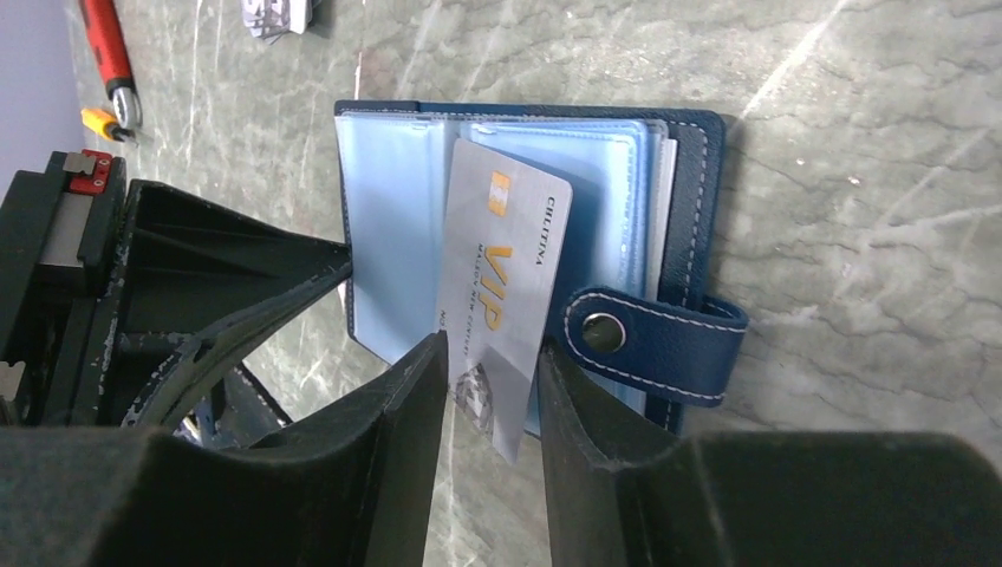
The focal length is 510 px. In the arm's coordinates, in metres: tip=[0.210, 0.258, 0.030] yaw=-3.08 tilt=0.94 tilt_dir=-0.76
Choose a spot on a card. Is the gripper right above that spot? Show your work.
Card: pixel (509, 200)
Spot straight below the gripper: (491, 344)
Error right in the image ≈ 0.008 m
Error up in the image ≈ 0.043 m
Image right, in the arm's axes = (cos(yaw), sin(yaw)) = (cos(-3.08), sin(-3.08)) = (-0.998, -0.062)
Image up, in the arm's axes = (-sin(yaw), cos(yaw)) = (0.062, -0.998)
Move = error right × image right + error up × image up = 0.008 × (-0.998, -0.062) + 0.043 × (0.062, -0.998) = (-0.005, -0.043) m
Target = tip + move = (0.210, 0.258) + (-0.005, -0.043) = (0.205, 0.215) m
Distance to move = √((-0.005)² + (-0.043)²) = 0.043 m
Lined up (within 0.02 m)? 0.043 ≥ 0.02, so no
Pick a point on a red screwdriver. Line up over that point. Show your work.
Red screwdriver: pixel (102, 26)
Spot straight below the gripper: (491, 344)
Error right in the image ≈ -0.407 m
Error up in the image ≈ 0.149 m
Image right, in the arm's axes = (cos(yaw), sin(yaw)) = (cos(-3.08), sin(-3.08)) = (-0.998, -0.062)
Image up, in the arm's axes = (-sin(yaw), cos(yaw)) = (0.062, -0.998)
Move = error right × image right + error up × image up = -0.407 × (-0.998, -0.062) + 0.149 × (0.062, -0.998) = (0.415, -0.123) m
Target = tip + move = (0.210, 0.258) + (0.415, -0.123) = (0.625, 0.135) m
Distance to move = √(0.415² + (-0.123)²) = 0.433 m
Lined up before the move (within 0.02 m)? 0.433 ≥ 0.02, so no
